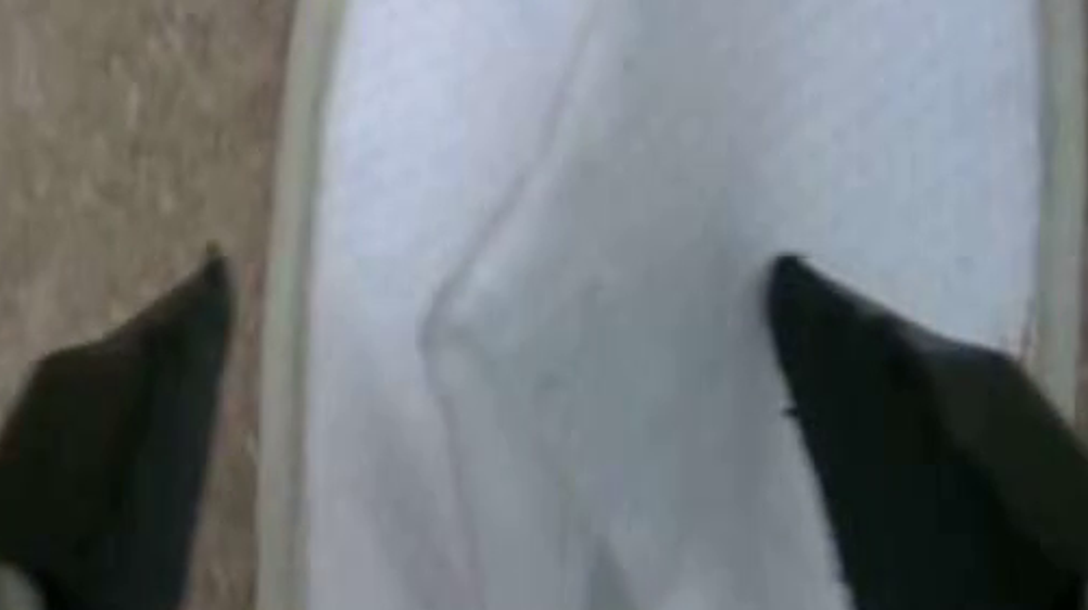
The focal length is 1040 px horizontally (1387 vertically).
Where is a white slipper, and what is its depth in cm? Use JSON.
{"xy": [535, 426], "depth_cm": 12.8}
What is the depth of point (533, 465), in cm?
12.9
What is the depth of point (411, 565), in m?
0.14
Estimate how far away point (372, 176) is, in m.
0.15
